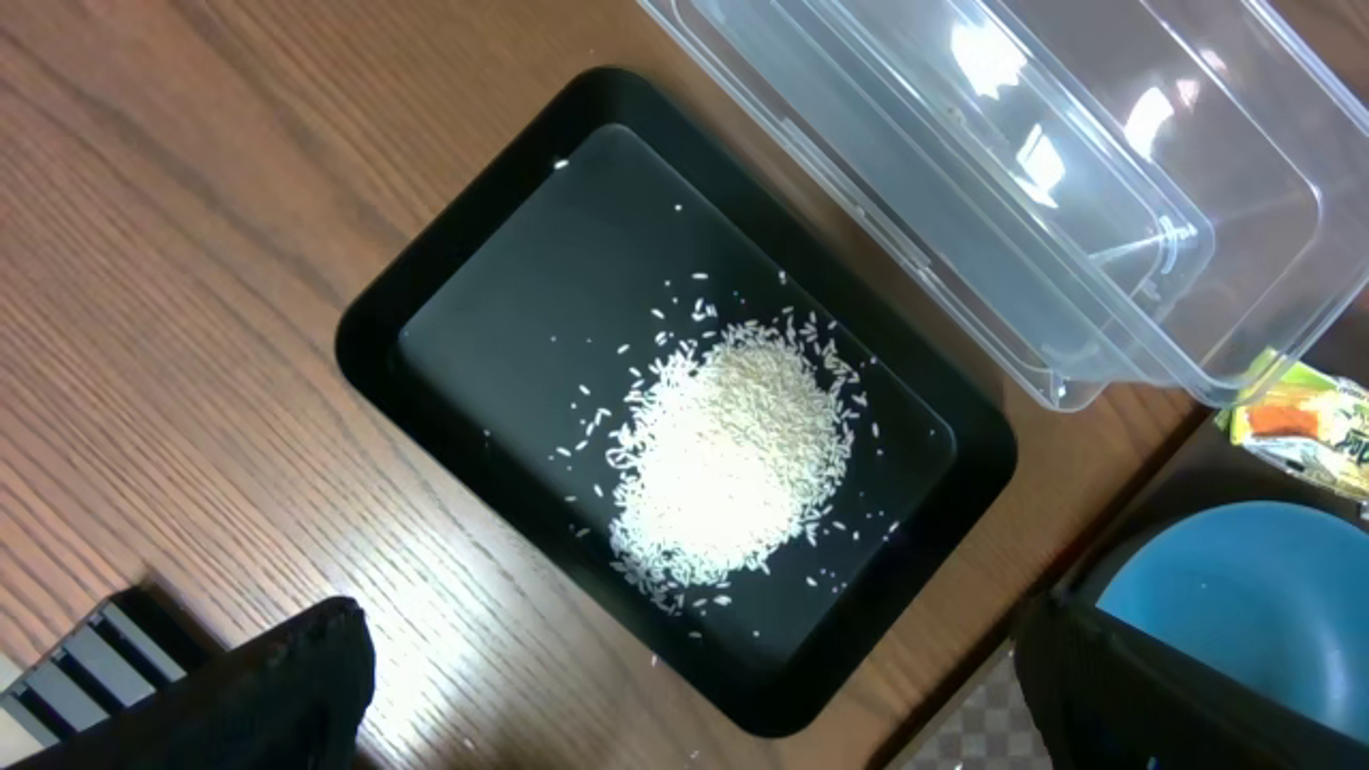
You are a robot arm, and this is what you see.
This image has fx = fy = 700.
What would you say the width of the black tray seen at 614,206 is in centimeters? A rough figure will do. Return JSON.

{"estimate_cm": 20}

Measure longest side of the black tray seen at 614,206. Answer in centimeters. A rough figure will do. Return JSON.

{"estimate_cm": 29}

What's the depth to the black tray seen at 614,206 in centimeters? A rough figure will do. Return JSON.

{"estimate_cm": 35}

